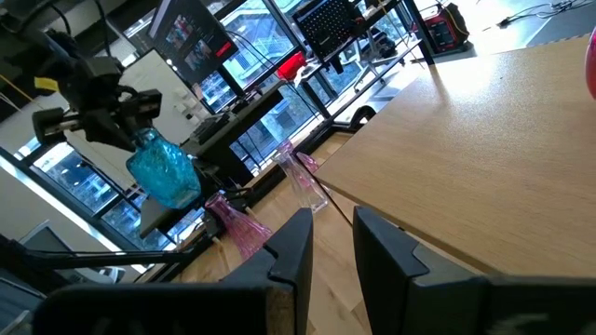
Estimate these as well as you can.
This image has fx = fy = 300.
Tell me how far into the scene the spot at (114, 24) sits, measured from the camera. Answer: ~3.101 meters
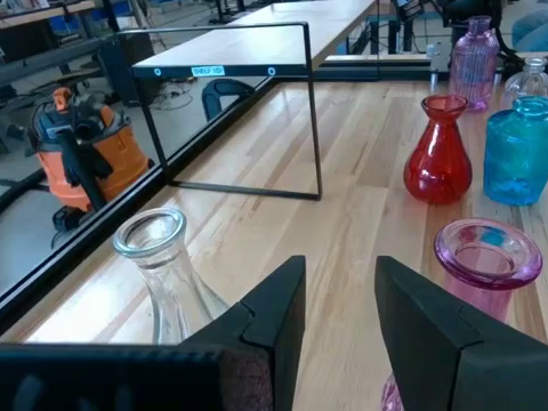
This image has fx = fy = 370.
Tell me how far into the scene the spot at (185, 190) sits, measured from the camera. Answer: ~0.471 meters
